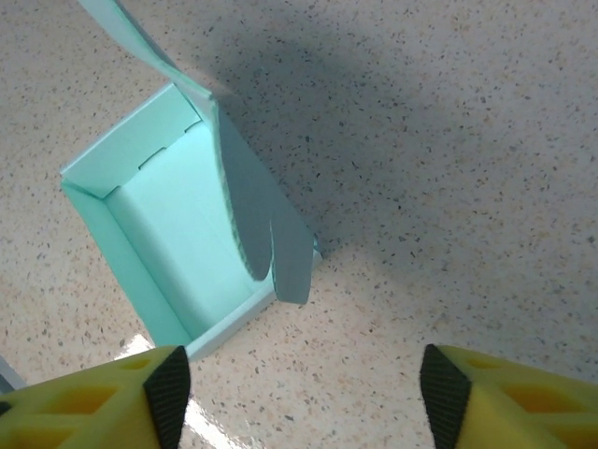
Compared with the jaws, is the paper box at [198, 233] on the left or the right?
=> left
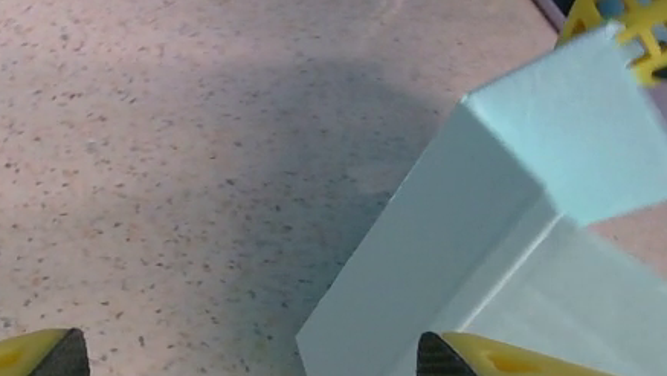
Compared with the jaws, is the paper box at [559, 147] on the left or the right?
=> right
